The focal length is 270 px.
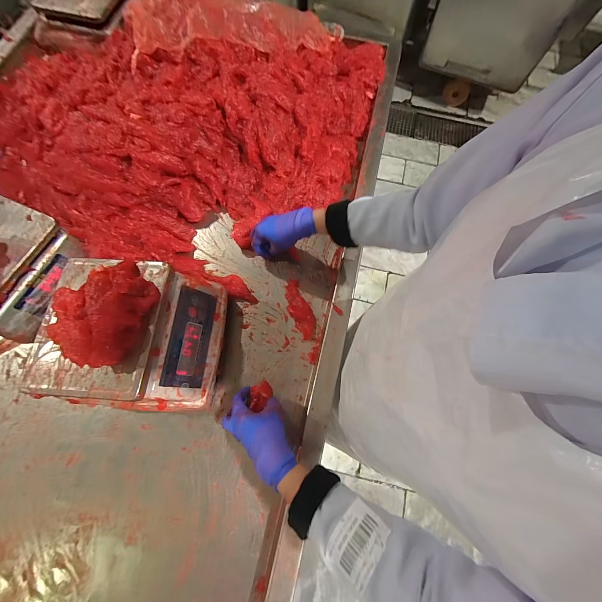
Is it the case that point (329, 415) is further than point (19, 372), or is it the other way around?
point (19, 372)

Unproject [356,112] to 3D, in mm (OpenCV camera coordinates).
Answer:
(142, -480, 687)

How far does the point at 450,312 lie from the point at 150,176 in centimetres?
60.5

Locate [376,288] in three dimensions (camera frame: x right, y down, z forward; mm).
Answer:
(405, -65, 1441)

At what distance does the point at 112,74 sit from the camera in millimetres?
637

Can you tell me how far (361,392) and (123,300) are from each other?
344 millimetres

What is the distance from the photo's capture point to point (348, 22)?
1.487 meters

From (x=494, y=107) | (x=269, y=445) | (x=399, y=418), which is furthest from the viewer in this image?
(x=494, y=107)

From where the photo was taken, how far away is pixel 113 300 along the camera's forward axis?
1.180ft

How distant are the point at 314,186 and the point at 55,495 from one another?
754mm

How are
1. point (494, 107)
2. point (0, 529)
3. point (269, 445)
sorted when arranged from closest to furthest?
1. point (269, 445)
2. point (0, 529)
3. point (494, 107)

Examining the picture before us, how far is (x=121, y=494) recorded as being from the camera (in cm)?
46.1

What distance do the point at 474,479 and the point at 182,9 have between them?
0.950m

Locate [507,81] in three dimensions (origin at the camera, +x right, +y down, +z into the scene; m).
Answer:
(1.183, -1.257, 1.542)

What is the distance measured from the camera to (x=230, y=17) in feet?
2.102

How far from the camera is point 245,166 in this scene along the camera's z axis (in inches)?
24.86

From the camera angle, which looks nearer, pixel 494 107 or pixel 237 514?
pixel 237 514

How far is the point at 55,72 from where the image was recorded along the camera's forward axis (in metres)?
0.659

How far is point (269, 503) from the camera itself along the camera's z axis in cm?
44.8

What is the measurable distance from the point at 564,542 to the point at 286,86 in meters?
0.792

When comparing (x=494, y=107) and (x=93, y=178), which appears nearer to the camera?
(x=93, y=178)

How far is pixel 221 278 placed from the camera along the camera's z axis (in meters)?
0.564

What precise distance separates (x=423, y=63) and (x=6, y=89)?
1.960 meters
